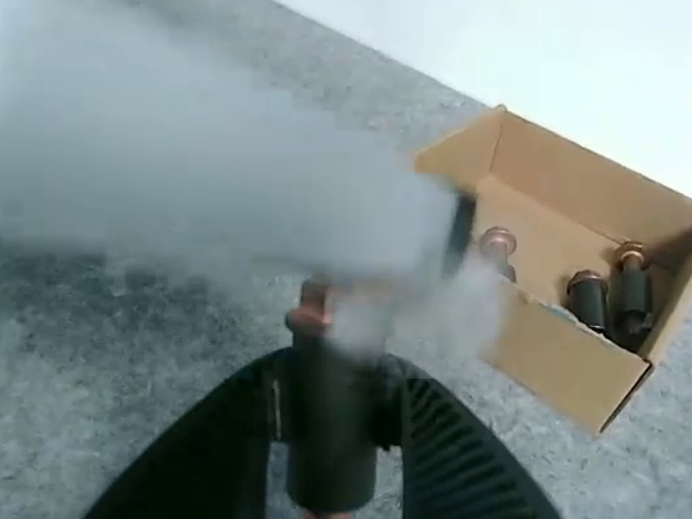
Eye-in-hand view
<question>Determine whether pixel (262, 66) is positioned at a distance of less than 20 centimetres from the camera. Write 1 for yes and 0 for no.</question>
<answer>0</answer>
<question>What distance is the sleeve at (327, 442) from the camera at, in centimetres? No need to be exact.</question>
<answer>12 centimetres</answer>
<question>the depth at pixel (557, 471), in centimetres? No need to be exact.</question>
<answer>23 centimetres</answer>
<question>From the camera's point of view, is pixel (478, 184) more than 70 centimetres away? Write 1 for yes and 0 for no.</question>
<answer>0</answer>
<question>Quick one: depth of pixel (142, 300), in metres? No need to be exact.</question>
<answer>0.27 metres</answer>
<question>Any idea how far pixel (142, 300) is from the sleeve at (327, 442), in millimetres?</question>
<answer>179 millimetres</answer>
